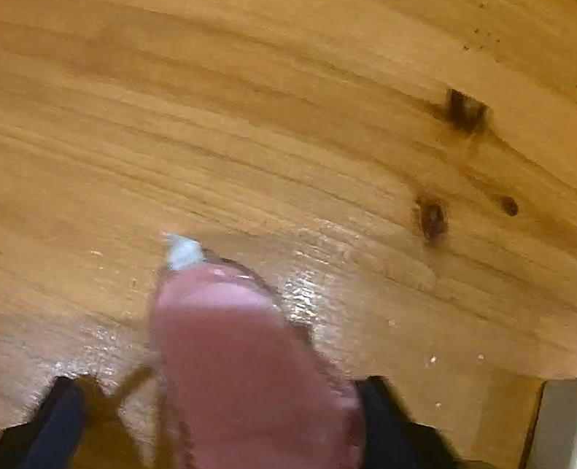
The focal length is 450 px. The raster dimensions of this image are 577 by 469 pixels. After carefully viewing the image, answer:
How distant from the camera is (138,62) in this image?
0.142m

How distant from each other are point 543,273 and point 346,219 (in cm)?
7.7

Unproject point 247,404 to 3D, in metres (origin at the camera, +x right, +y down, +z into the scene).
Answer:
(-0.009, 0.039, 0.099)

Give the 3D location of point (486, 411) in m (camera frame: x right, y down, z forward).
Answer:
(0.065, 0.054, 0.125)

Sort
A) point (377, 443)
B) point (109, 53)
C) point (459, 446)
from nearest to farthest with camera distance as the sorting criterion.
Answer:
point (377, 443)
point (459, 446)
point (109, 53)

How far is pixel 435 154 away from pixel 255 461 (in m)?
0.112

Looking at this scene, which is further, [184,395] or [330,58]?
[330,58]

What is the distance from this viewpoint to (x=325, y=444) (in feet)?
0.325

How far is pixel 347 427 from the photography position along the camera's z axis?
0.101m

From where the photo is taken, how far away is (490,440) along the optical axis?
12.3 centimetres

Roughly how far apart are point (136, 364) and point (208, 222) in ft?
0.149

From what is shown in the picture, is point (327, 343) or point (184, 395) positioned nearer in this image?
point (184, 395)

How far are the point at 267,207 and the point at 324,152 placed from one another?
2.7 cm

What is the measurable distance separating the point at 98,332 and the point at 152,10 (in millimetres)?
119

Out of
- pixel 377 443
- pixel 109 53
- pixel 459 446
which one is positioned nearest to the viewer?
pixel 377 443

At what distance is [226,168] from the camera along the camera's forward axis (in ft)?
0.441

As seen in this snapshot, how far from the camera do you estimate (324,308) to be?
0.415 feet

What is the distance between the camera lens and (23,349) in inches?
4.31

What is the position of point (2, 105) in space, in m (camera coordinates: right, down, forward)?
(-0.098, -0.048, 0.130)

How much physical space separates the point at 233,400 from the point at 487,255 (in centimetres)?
9.5

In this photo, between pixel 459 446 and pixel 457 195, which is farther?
pixel 457 195

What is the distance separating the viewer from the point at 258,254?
12.8 centimetres

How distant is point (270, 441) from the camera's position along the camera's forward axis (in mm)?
97
